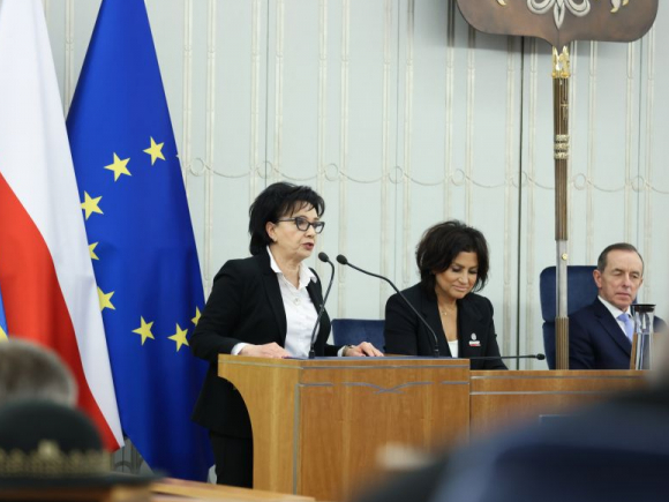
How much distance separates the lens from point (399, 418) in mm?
8424

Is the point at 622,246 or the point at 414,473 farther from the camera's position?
the point at 622,246

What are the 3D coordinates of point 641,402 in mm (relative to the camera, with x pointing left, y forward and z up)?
(-182, 1425, -90)

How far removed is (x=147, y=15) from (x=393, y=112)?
2268mm

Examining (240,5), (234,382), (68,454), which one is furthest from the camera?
(240,5)

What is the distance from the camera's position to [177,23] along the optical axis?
501 inches

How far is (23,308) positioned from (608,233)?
5.08m

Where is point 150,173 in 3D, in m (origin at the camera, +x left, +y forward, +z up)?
(0.88, 11.46, 0.37)

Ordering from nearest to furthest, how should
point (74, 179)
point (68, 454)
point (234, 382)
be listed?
point (68, 454) < point (234, 382) < point (74, 179)

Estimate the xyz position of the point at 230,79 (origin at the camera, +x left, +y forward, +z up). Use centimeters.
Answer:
(56, 1291, 93)

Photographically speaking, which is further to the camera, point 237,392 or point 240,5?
point 240,5

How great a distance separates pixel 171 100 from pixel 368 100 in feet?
4.39

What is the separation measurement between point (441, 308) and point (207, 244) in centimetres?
231

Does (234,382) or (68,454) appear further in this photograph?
(234,382)

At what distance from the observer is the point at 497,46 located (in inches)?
554

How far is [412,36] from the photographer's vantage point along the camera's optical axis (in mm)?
13705

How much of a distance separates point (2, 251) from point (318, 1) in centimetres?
351

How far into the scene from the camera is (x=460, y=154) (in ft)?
45.6

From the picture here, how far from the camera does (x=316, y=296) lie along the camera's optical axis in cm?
992

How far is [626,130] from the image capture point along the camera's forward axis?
1457 cm

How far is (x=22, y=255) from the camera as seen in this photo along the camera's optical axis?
34.3ft

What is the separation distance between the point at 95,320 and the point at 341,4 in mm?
3289

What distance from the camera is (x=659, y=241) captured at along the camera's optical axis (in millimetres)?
14578
